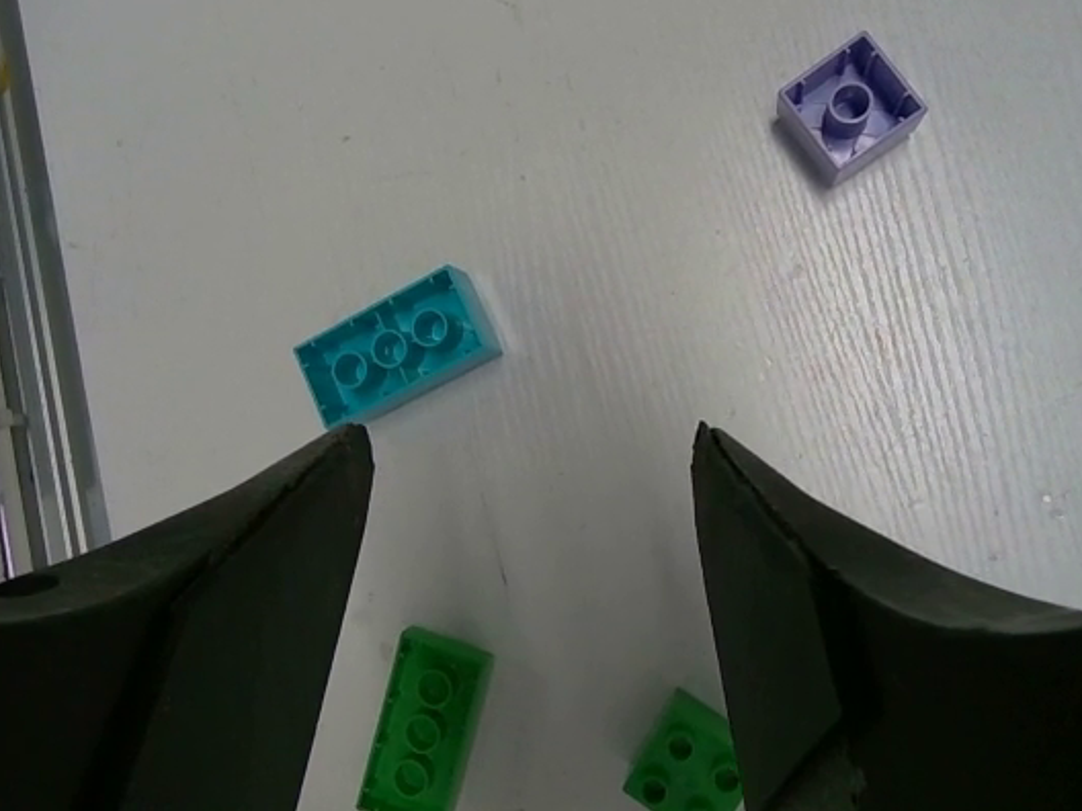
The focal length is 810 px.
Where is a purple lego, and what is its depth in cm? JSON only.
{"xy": [847, 109], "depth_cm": 25.6}
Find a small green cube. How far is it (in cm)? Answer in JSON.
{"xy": [683, 779], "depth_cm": 24.4}
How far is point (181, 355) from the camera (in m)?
0.314
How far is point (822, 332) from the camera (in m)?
0.262
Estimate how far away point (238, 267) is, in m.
0.310
